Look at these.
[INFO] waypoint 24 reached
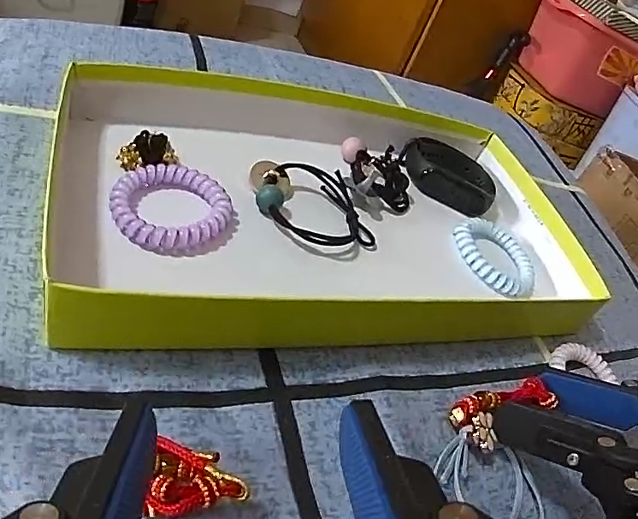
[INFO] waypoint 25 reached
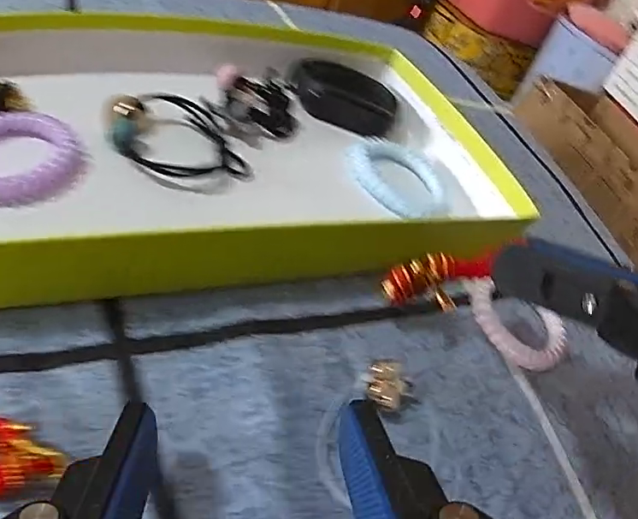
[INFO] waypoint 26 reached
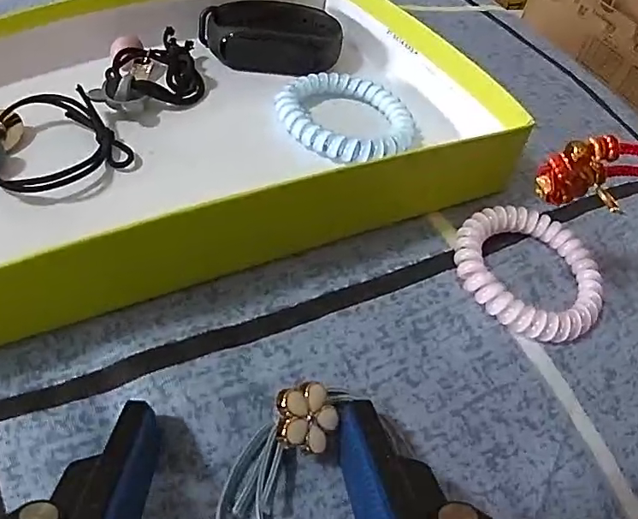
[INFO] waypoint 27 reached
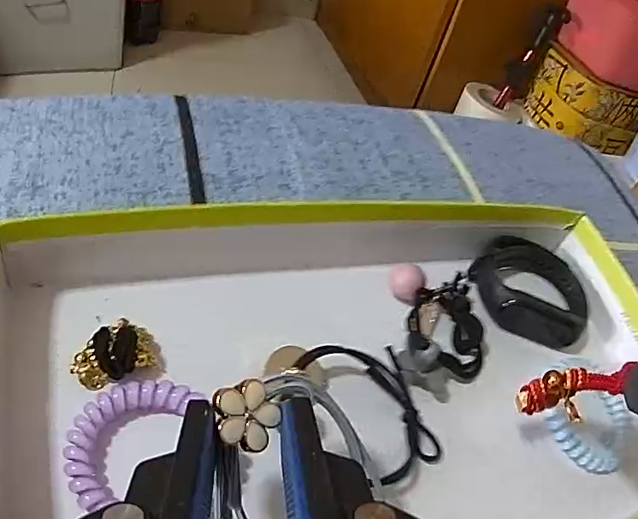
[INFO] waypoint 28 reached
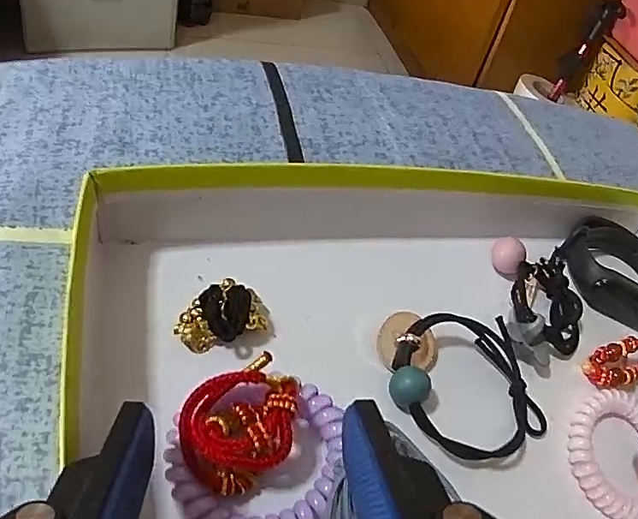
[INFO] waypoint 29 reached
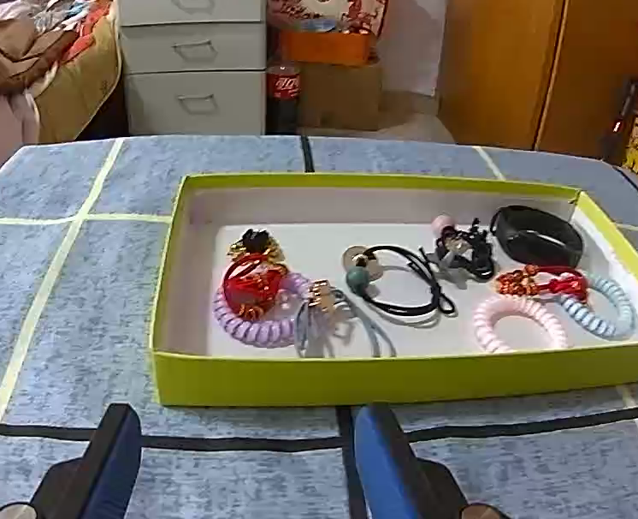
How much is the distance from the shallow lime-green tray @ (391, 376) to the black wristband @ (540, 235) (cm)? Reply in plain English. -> The straight-line distance between the shallow lime-green tray @ (391, 376) and the black wristband @ (540, 235) is 18.8 cm.
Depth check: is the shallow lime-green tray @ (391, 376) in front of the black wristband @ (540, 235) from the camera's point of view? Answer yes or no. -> yes
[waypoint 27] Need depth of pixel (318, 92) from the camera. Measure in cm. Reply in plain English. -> The range from the camera to pixel (318, 92) is 134.7 cm.
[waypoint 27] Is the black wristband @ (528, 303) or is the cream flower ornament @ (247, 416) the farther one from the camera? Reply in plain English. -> Of the black wristband @ (528, 303) and the cream flower ornament @ (247, 416), the more remote from the camera is the black wristband.
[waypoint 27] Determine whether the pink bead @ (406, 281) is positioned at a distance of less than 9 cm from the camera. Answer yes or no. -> no
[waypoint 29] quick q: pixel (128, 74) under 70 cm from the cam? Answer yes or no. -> no
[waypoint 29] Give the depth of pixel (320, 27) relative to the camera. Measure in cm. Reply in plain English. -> The depth of pixel (320, 27) is 151.4 cm.
